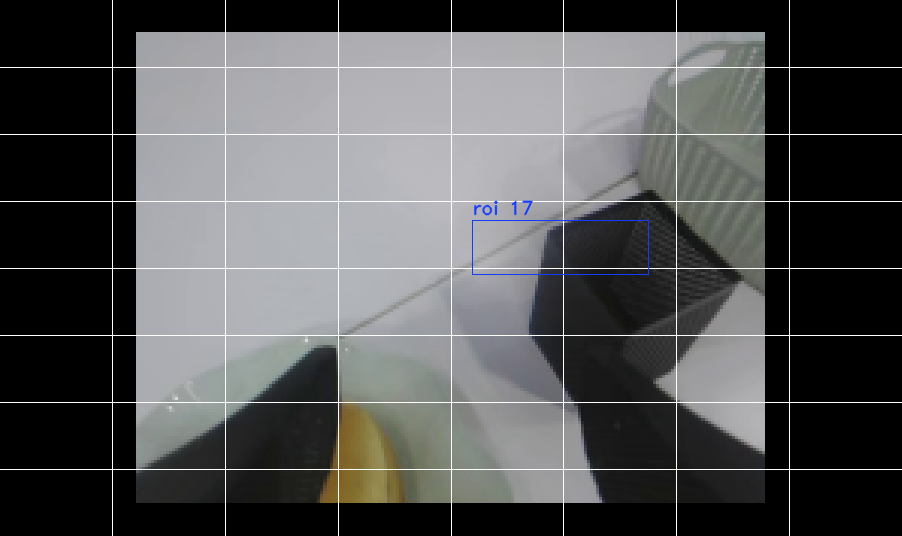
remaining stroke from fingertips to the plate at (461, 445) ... 108mm
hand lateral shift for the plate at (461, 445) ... Right by 2mm
